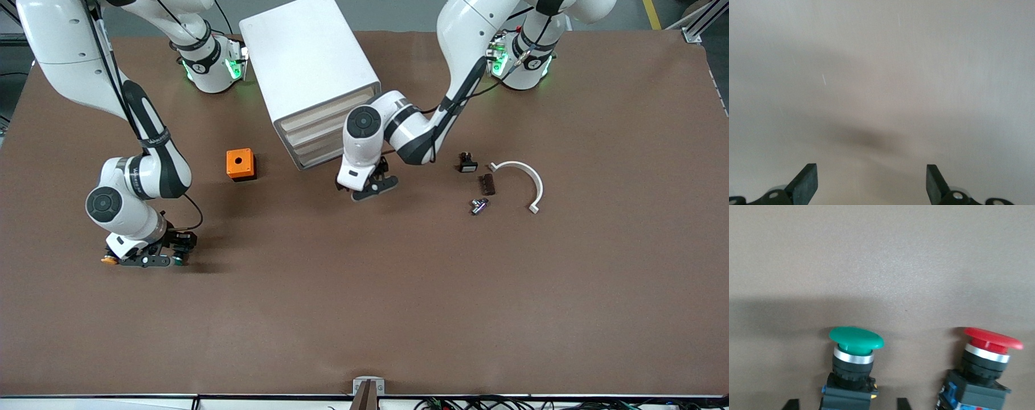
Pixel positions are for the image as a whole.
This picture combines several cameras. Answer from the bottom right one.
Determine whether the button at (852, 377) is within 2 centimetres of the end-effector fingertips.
no
